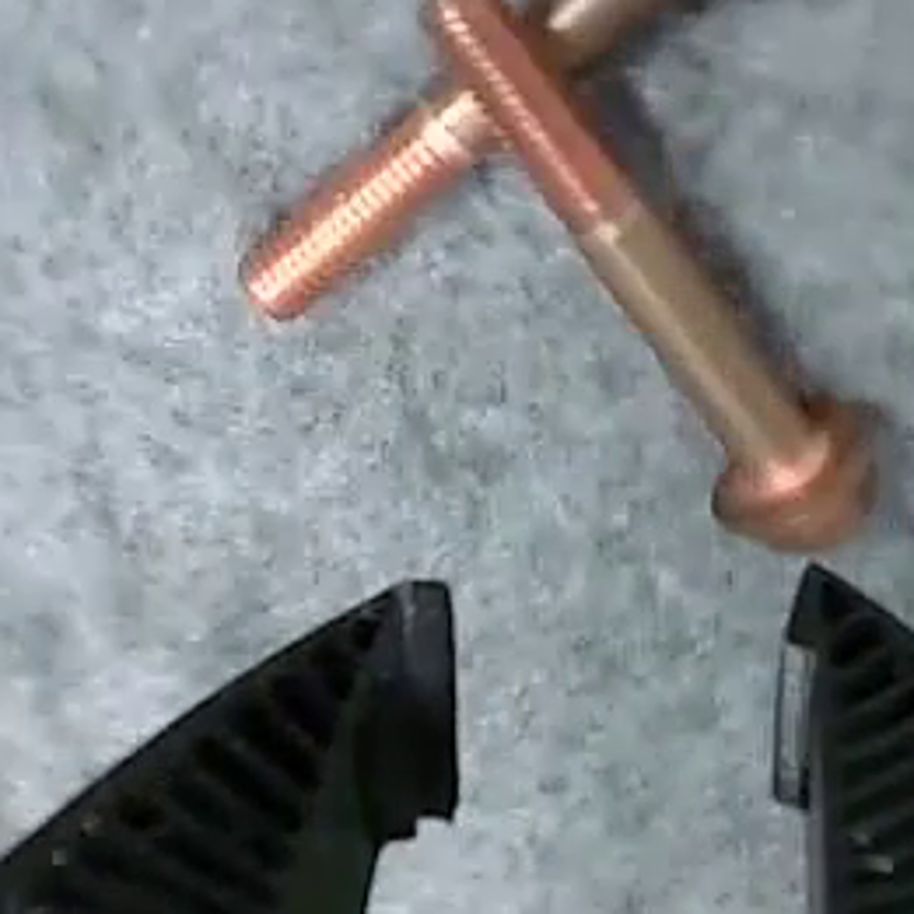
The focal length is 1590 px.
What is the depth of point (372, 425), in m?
0.190
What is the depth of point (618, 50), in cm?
17.6
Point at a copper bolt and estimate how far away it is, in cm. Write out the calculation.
Position in the image: (793, 485)
Opposite edges: (450, 68), (848, 539)
Size in the image = sqrt((848 - 450)**2 + (539 - 68)**2) = 617 px
Actual size ~ 7.0 cm
Depth = focal length * actual size / size in the image = 1590 * 7.0 / 617 = 18.0 cm
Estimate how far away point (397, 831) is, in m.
0.122
